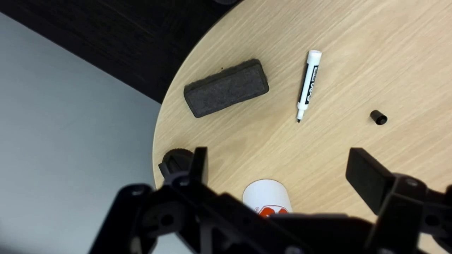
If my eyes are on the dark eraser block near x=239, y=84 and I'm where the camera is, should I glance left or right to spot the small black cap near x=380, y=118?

right

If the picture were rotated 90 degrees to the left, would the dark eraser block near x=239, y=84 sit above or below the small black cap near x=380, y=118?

below

